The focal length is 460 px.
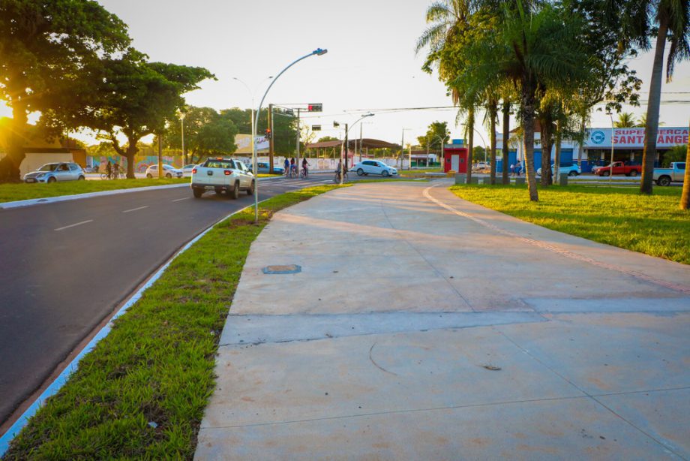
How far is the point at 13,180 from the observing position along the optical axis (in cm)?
2903

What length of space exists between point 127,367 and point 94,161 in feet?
261

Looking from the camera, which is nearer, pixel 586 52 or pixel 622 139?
pixel 586 52

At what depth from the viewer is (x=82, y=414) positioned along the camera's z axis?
3.07 m

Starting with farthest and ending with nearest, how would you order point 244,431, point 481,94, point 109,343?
point 481,94, point 109,343, point 244,431

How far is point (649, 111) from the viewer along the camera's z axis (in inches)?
792

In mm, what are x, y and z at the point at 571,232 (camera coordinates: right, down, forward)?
(5347, 44, 10953)

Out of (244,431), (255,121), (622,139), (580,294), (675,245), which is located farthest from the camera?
(622,139)

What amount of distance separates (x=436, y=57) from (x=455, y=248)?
21.9m

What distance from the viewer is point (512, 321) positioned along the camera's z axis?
4.92 metres

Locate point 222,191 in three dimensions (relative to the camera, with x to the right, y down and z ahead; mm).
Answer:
(-5500, -1766, 20844)

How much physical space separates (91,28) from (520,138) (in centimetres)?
2830

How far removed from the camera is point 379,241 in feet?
32.6

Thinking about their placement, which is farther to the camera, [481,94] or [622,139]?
[622,139]

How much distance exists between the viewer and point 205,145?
6825 centimetres

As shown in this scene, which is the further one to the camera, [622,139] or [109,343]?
[622,139]

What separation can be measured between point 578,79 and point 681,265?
12.2 m

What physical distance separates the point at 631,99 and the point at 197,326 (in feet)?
83.1

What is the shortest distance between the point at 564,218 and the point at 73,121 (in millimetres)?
30662

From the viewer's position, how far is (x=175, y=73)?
33188mm

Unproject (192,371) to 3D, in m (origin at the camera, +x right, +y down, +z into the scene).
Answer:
(-1.20, 1.11, 3.66)

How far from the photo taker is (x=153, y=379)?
3572mm

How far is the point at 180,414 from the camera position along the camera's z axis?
3084 mm
